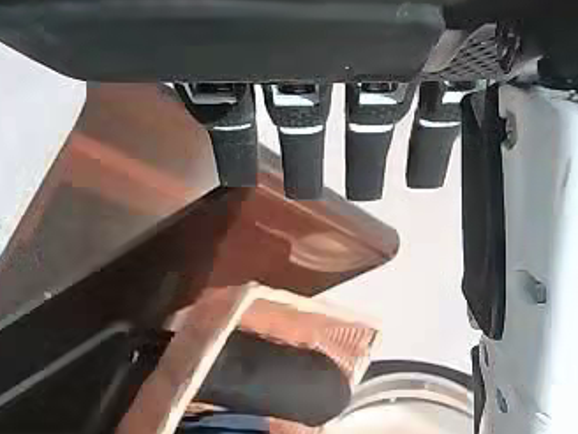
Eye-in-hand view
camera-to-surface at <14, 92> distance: 59.6 cm
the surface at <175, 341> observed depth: 45.7 cm
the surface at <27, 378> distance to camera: 52.3 cm
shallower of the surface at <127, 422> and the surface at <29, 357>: the surface at <127, 422>
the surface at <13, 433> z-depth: 52.8 cm
